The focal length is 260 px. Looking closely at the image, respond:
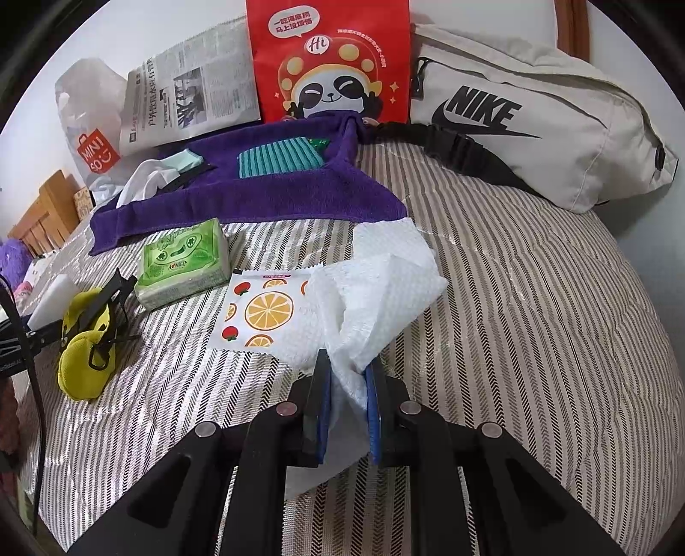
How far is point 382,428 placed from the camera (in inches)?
2.73

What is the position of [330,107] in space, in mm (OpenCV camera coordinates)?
(-25, -266, 314)

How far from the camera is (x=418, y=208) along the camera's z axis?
0.696 feet

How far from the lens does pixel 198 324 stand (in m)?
0.148

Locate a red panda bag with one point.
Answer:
(330, 60)

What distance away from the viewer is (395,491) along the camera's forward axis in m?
0.086

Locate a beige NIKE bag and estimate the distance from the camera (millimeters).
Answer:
(535, 116), 174 millimeters

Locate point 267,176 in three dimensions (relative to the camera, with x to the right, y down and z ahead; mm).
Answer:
(-65, -92, 191)

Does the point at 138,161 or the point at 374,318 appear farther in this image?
the point at 138,161

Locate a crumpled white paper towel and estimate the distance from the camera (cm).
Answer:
[381,295], 11.8 cm

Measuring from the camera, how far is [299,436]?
0.068m

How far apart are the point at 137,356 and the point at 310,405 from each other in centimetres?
14.0

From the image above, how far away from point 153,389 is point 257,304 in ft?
0.285

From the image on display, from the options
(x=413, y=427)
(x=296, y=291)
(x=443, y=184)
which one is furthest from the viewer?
(x=443, y=184)

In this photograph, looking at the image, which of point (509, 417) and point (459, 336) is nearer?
point (509, 417)

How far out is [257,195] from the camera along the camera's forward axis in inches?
7.81

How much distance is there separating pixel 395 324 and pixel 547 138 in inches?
10.22

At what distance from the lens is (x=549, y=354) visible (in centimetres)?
11.8

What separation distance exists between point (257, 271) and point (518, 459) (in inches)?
6.67

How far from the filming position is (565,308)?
0.447 ft
